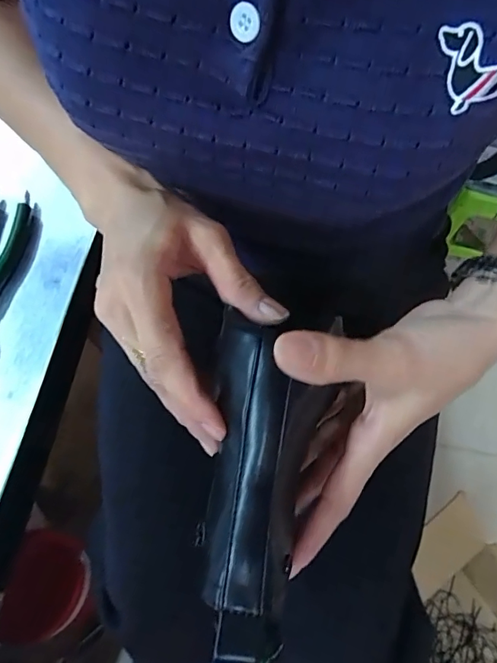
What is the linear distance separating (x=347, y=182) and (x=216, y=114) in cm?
6.4

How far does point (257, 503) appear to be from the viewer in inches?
8.05

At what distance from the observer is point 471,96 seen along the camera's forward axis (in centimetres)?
17.3

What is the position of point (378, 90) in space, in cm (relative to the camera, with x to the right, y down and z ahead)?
(5.1, -9.3, 18.0)

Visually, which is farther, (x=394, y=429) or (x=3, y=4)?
(x=3, y=4)

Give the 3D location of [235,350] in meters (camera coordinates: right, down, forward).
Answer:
(-0.006, 0.009, 0.229)

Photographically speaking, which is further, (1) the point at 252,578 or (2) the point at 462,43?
(1) the point at 252,578

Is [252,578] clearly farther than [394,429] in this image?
No

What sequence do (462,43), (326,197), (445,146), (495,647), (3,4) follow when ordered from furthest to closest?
(495,647) → (3,4) → (326,197) → (445,146) → (462,43)

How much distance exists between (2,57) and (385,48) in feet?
0.825

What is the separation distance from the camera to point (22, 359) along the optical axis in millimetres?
413

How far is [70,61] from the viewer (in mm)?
196

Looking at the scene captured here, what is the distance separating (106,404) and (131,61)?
29.8cm

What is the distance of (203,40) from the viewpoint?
186mm

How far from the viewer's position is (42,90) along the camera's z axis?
301mm

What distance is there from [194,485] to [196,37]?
0.322 metres

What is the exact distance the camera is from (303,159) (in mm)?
205

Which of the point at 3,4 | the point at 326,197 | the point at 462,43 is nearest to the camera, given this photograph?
the point at 462,43

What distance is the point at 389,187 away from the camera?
0.679ft

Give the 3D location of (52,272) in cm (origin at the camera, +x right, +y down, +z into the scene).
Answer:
(-18.4, -5.6, 44.2)

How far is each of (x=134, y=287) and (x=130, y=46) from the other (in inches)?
3.88

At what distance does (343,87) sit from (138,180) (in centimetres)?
13.0

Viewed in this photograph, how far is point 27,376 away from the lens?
40.7 centimetres
